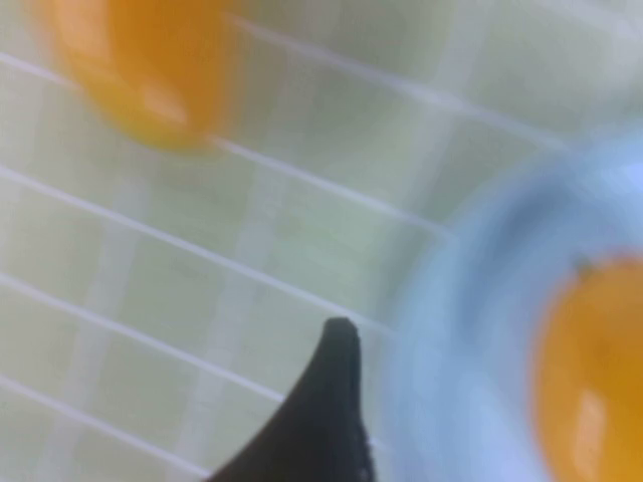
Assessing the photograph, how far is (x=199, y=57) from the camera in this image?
19.0 cm

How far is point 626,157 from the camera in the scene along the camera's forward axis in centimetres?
20.6

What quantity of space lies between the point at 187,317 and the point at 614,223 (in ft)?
0.53

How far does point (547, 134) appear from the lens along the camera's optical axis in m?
0.21

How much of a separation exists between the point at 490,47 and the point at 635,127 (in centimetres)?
5.5

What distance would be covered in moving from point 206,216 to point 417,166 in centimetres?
8.4

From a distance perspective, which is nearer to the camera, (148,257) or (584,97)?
(584,97)

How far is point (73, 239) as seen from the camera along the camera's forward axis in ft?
0.83

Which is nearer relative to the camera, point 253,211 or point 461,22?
point 461,22

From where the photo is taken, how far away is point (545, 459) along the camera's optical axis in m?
0.22

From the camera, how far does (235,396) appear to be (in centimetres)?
24.7

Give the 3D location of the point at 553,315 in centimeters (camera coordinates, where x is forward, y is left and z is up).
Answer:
(21.9, -8.3, -2.2)

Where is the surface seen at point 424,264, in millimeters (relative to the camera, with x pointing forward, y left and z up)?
(224, -39, -4)

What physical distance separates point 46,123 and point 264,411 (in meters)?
0.14

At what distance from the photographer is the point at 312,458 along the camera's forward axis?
2.74 inches

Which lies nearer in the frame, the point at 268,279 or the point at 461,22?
the point at 461,22

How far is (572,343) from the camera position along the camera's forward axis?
21.9 cm

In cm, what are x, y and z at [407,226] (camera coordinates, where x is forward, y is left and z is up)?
(22.5, -3.2, 1.0)

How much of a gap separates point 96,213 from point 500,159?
15.9 cm

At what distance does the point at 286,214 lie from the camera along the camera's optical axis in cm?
23.4

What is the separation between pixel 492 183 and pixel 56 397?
19.8 cm
